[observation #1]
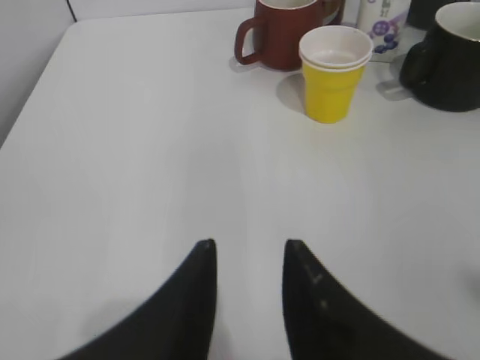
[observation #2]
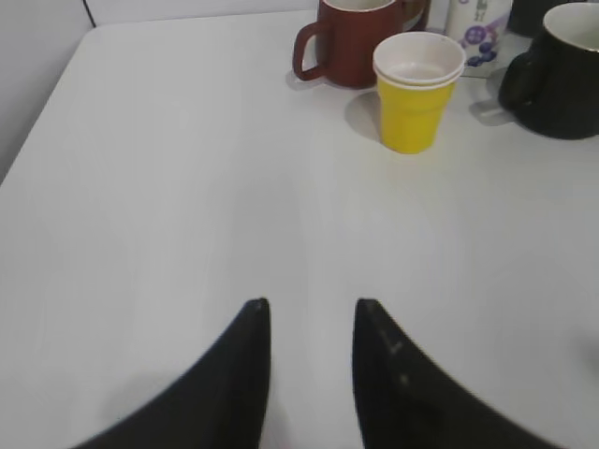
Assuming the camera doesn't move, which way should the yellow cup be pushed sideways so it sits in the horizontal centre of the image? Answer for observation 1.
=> left
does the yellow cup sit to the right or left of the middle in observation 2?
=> right
